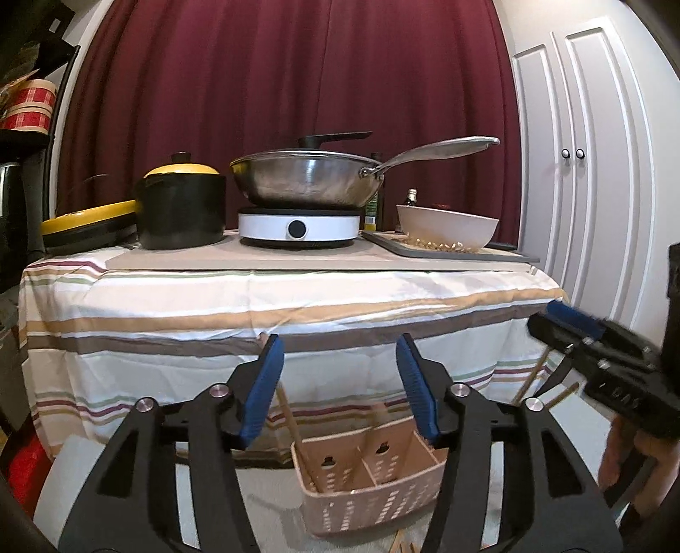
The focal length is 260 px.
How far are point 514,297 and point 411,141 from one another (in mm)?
671

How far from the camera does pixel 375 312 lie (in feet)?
1.170

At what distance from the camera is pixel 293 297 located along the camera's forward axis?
1.152ft

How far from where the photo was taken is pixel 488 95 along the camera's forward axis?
2.240ft

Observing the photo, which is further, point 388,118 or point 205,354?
point 388,118

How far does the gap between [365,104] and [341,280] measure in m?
0.696

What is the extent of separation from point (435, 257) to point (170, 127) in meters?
0.880

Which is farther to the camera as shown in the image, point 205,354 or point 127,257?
point 127,257

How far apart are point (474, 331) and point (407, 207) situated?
10.47 inches

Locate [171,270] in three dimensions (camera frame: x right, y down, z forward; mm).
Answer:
(-272, -8, 359)

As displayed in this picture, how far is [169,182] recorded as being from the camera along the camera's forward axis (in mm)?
389

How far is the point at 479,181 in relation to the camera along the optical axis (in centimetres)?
82.2

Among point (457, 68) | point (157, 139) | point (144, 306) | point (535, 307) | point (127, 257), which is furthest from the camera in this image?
point (457, 68)

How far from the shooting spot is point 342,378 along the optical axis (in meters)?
0.367

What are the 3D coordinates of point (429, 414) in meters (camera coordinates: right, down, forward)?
(0.030, 0.047, 0.076)

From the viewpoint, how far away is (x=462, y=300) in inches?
15.04

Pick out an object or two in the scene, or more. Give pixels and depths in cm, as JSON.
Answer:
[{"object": "pale bowl", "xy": [446, 227], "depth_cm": 44.7}, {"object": "steel wok", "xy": [306, 179], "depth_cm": 39.7}, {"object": "striped cloth", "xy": [272, 310], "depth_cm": 33.3}, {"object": "pale pink perforated utensil basket", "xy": [369, 488], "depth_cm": 14.9}, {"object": "wooden chopstick", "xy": [293, 430], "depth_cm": 18.7}, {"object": "dark red curtain", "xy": [297, 85], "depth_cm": 70.7}]

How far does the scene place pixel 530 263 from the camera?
526 mm
